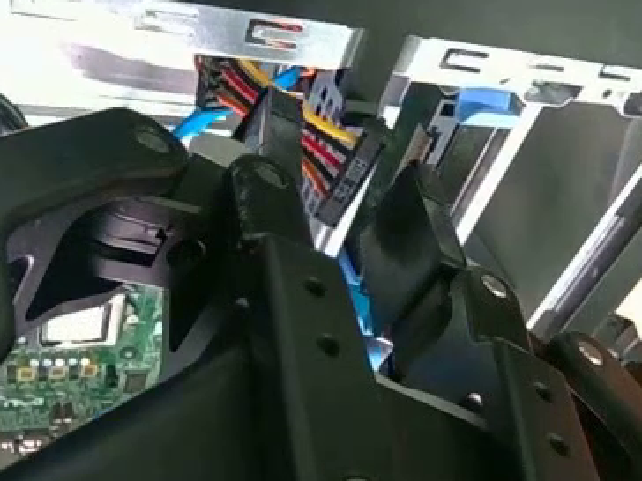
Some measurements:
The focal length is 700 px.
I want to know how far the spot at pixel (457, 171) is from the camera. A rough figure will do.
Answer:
0.21 meters
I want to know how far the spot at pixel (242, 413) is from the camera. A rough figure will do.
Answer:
0.08 meters
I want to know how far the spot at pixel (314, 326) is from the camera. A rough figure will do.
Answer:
0.09 meters
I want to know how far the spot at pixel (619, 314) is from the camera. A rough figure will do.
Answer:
0.58 meters
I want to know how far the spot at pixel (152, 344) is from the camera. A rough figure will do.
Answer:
0.44 meters
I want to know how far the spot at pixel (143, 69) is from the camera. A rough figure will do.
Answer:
0.32 meters
